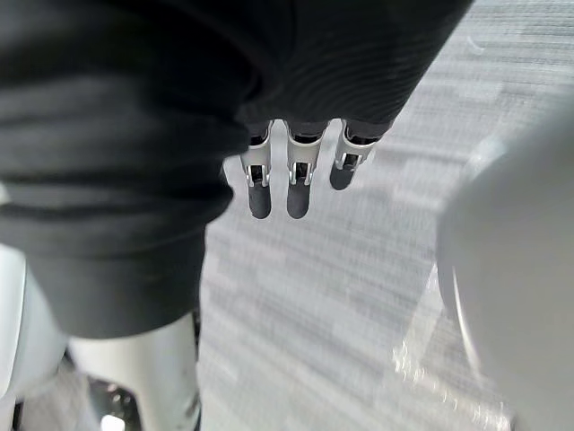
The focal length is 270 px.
Prompt: Compute the depth of point (x=556, y=63) in camera coordinates. (Unit: centimetres) A rough figure will do.
Response: 39 cm

Prompt: Depth estimate for point (x=393, y=175), please. (Unit: centimetres) A rough figure will do.
Response: 49 cm

Prompt: Would you say point (x=496, y=415) lies more than 20 cm from where the camera is? Yes or no?
Response: Yes

Prompt: Let me know the depth of point (x=215, y=417). (Unit: centimetres) A rough figure will do.
Response: 68 cm

Prompt: Distance of point (x=88, y=30) relative to point (x=393, y=175) (centimetres)? A rough figure will do.
Response: 52 cm

Prompt: Estimate depth: point (x=379, y=288). (Unit: centimetres) A rough figure will do.
Response: 49 cm

Prompt: Range to point (x=88, y=30) (centimetres)? A rough figure will do.
Response: 3 cm

Prompt: quick q: point (x=443, y=310) under 30 cm from the cam? Yes or no?
Response: No

